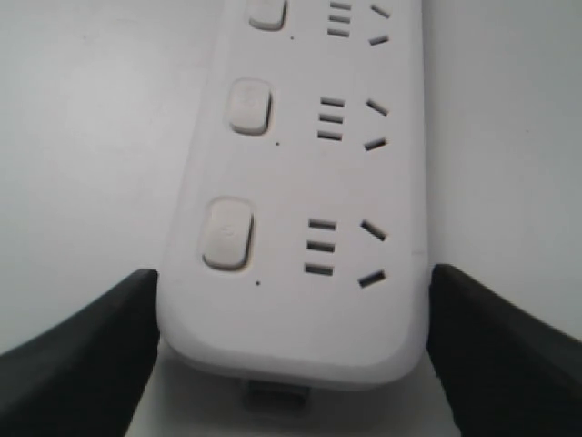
Going 3 centimeters along the direction the fingers point: short of the power strip at x=309, y=182 still? Answer in JSON.

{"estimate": false}

sideways and vertical correction to aim the gripper at the power strip at x=309, y=182, in cm? Answer in JSON. Use signs: + is right and up.

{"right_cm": 0.4, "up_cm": 3.2}

